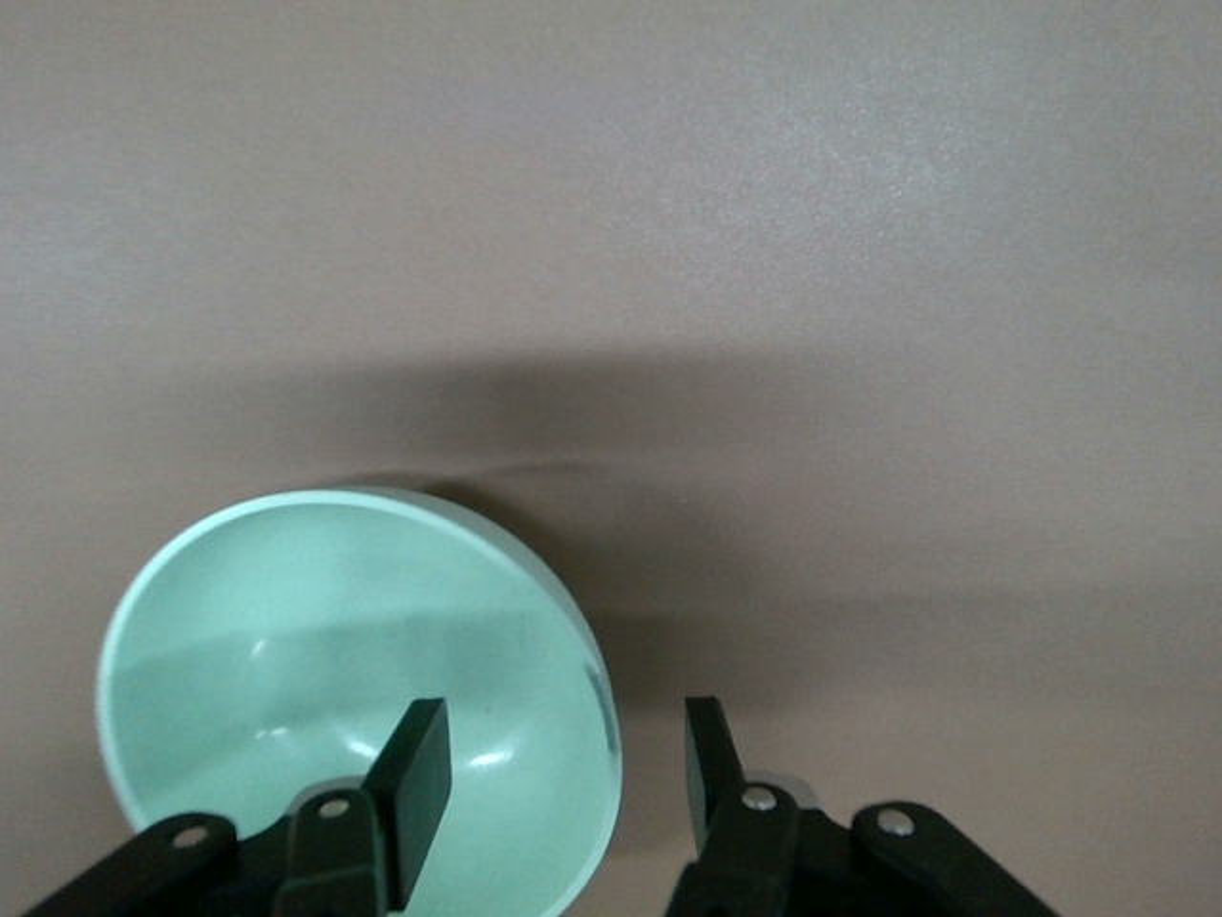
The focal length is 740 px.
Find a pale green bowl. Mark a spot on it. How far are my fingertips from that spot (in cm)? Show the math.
Where the fingertips would meet: at (567, 730), depth ≈ 16.4 cm
Pale green bowl: at (270, 648), depth ≈ 22.6 cm
Ahead = object depth - fingertip depth = 22.6 - 16.4 = 6.2 cm
Right of the fingertips ≈ -9.6 cm
Down from the fingertips ≈ -0.2 cm
Distance = √(ahead² + right² + down²) = √(6.2² + (-9.6)² + (-0.2)²) = 11.4 cm
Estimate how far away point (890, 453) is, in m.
0.205
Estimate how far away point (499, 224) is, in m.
0.201
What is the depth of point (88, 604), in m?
0.241
